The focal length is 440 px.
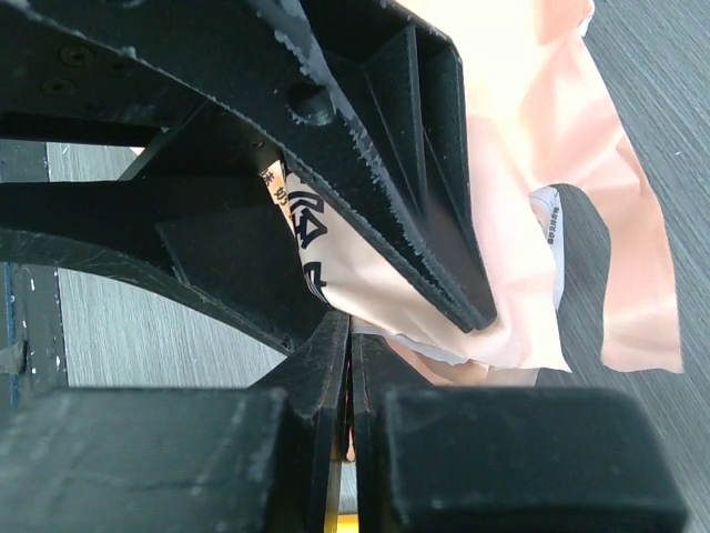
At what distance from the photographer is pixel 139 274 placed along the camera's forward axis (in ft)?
0.405

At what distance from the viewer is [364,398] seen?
0.253 ft

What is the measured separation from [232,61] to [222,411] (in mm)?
55

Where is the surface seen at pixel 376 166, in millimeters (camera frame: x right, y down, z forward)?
(4, -20, 88)

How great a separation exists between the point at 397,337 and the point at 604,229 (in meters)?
0.239

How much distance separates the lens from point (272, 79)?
71 mm

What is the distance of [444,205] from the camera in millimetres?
121

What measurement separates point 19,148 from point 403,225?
577mm

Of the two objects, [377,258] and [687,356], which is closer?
[377,258]

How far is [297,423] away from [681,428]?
1.005 feet

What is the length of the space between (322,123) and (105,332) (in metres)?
0.401

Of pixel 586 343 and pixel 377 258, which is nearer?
pixel 377 258

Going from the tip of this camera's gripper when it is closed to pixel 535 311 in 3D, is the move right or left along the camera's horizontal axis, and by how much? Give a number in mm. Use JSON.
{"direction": "right", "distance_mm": 58}

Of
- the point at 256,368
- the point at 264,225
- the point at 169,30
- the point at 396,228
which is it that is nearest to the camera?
the point at 169,30

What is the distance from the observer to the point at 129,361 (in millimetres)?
384

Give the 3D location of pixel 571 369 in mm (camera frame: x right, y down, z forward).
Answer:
(143, 68, 286)

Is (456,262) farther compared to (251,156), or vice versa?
(251,156)

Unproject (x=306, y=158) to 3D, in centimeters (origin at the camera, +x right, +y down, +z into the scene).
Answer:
(-1.0, -2.1, 8.5)

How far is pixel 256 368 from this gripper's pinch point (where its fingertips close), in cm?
22.2

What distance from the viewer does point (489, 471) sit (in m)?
0.031

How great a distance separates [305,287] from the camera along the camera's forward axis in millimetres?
161

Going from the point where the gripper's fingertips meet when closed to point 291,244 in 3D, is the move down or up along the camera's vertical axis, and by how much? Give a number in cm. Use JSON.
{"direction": "up", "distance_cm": 2.6}

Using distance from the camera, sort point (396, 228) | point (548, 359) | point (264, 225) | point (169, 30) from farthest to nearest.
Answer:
point (264, 225)
point (548, 359)
point (396, 228)
point (169, 30)

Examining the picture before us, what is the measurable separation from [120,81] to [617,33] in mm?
373

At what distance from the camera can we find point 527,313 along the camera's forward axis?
5.30 inches

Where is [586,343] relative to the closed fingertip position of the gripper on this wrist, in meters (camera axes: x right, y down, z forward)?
(0.155, 0.033, 0.137)

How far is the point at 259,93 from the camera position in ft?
0.240
